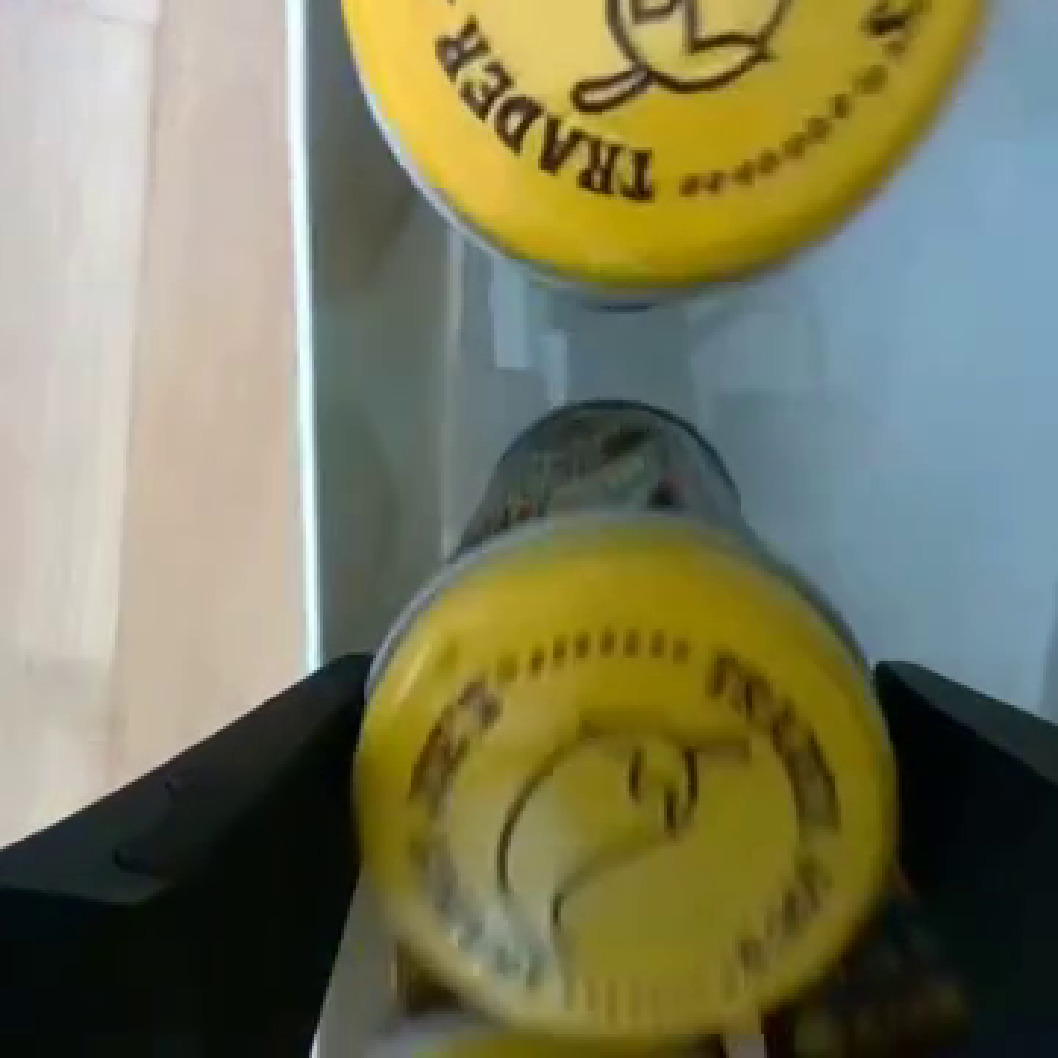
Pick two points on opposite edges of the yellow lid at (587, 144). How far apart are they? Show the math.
Physical span ~ 4.1 cm
Edges: (395, 144), (912, 144)
Span in the image = 912 - 395 = 517 px
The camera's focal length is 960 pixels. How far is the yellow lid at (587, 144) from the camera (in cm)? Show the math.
Depth = focal length * physical span / span in the image = 960 * 4.1 / 517 = 7.6 cm
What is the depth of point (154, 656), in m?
0.204
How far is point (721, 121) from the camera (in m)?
0.073
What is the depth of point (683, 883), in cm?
8.1
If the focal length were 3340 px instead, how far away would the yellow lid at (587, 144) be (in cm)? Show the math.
Depth = focal length * physical span / span in the image = 3340 * 4.1 / 517 = 26.5 cm
